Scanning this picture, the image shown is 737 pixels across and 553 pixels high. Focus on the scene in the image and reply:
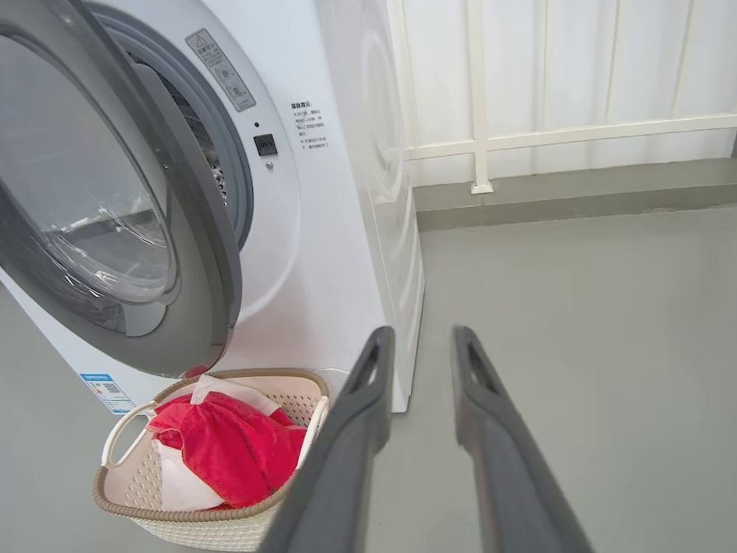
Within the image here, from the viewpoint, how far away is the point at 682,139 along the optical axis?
1321mm

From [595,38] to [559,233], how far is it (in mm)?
648

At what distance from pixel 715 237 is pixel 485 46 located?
37.09 inches

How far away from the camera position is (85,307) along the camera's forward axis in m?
0.599

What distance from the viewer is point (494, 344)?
815 mm

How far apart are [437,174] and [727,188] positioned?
0.983 metres

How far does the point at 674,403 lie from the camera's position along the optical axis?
591 millimetres

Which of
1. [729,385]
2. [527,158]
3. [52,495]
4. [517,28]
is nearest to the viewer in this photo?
[729,385]

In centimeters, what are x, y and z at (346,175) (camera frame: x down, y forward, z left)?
(-11.9, 47.2, 2.5)

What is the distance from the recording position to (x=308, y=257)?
1.771 feet

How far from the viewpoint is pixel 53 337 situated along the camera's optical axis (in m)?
0.736

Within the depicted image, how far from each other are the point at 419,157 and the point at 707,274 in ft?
3.206

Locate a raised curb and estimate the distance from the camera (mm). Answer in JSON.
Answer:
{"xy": [651, 187], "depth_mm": 1190}

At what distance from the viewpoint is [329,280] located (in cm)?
55.3

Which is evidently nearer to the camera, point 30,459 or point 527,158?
point 30,459

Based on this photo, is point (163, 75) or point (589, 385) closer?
point (163, 75)

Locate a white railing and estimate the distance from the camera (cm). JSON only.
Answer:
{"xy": [612, 127], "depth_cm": 126.6}

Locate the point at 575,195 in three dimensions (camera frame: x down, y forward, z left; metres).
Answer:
(-0.274, 1.244, -0.698)

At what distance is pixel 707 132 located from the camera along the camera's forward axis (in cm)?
128.6
